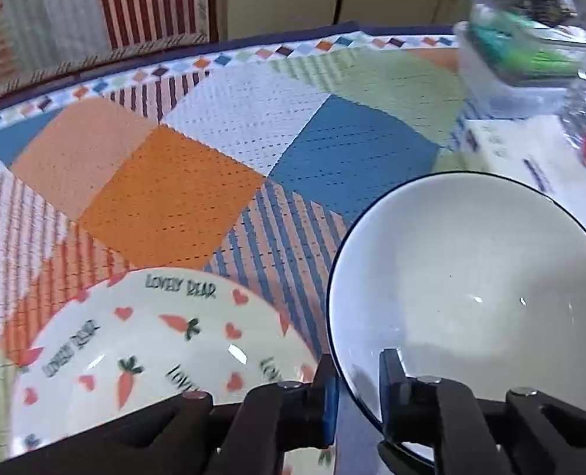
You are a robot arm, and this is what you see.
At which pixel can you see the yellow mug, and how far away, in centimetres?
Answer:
Can't see any yellow mug.
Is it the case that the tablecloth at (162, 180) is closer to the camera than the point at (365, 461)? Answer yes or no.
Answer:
No.
